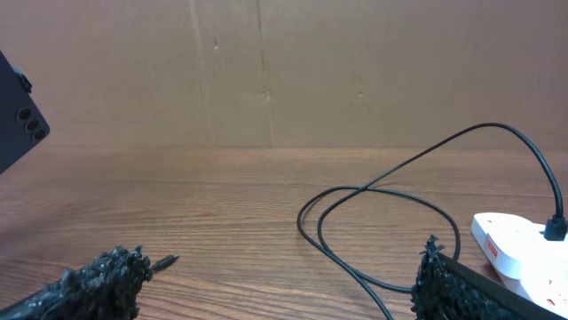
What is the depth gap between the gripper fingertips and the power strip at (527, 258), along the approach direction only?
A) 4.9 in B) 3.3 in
A
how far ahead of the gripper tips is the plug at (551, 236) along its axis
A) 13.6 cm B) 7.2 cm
A
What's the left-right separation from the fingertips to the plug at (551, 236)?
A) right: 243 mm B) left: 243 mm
A
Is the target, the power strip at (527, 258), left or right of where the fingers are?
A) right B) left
A
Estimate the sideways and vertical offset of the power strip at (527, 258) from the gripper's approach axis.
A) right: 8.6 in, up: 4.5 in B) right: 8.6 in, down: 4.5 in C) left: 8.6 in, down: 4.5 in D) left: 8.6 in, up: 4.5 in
B
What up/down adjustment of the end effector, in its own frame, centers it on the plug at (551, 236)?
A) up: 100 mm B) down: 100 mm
B
